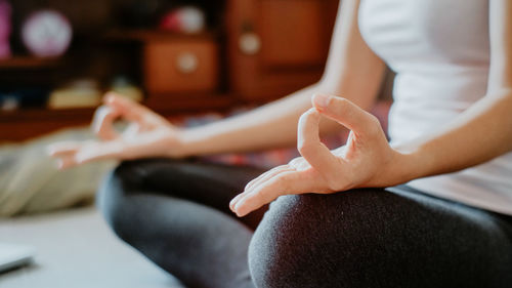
how far away is the point at (x=407, y=204) from the camera in this shot
In feet, please. Number only. 4.5
Distance from camera to the cabinet drawer located at (x=180, y=67): does it exceed 4 feet? Yes.
Compared with the point at (x=151, y=192), is the point at (x=504, y=183) farther from the camera? No.
